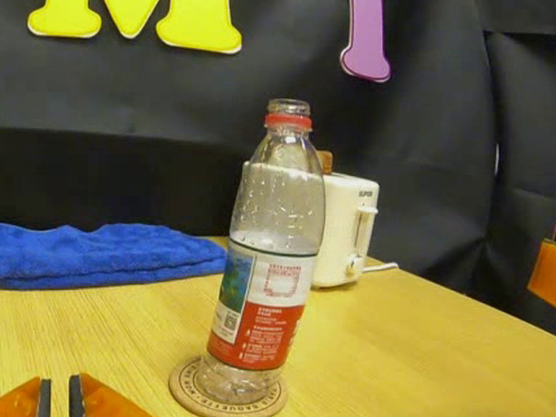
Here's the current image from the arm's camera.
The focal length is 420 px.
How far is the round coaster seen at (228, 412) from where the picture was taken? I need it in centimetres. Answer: 23.9 cm
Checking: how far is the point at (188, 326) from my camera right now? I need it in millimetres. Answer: 359 mm
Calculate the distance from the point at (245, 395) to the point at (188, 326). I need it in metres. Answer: 0.128 m
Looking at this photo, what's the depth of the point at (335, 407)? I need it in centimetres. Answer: 27.8 cm
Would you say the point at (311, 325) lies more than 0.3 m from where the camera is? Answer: yep
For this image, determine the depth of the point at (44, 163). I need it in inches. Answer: 19.4 in
